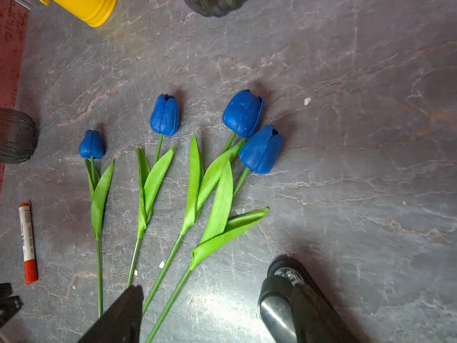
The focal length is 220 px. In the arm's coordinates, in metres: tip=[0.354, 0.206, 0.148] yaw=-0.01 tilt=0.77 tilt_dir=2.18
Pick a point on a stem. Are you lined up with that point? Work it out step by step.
Stem: pixel (186, 275)
Spot straight below the gripper: (284, 250)
Error right in the image ≈ -0.108 m
Error up in the image ≈ -0.034 m
Image right, in the arm's axes = (cos(yaw), sin(yaw)) = (cos(-0.01), sin(-0.01)) = (1.000, -0.010)
Image up, in the arm's axes = (-sin(yaw), cos(yaw)) = (0.010, 1.000)
Move = error right × image right + error up × image up = -0.108 × (1.000, -0.010) + (-0.034) × (0.010, 1.000) = (-0.108, -0.033) m
New position = tip + move = (0.354, 0.206) + (-0.108, -0.033) = (0.246, 0.173) m
Distance to move = √((-0.108)² + (-0.033)²) = 0.113 m
Lined up (within 0.02 m)? 0.113 ≥ 0.02, so no
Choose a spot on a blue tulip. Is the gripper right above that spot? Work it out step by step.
Blue tulip: pixel (90, 148)
Spot straight below the gripper: (284, 250)
Error right in the image ≈ -0.265 m
Error up in the image ≈ 0.116 m
Image right, in the arm's axes = (cos(yaw), sin(yaw)) = (cos(-0.01), sin(-0.01)) = (1.000, -0.010)
Image up, in the arm's axes = (-sin(yaw), cos(yaw)) = (0.010, 1.000)
Move = error right × image right + error up × image up = -0.265 × (1.000, -0.010) + 0.116 × (0.010, 1.000) = (-0.264, 0.119) m
New position = tip + move = (0.354, 0.206) + (-0.264, 0.119) = (0.090, 0.325) m
Distance to move = √((-0.264)² + 0.119²) = 0.290 m
Lined up (within 0.02 m)? 0.290 ≥ 0.02, so no
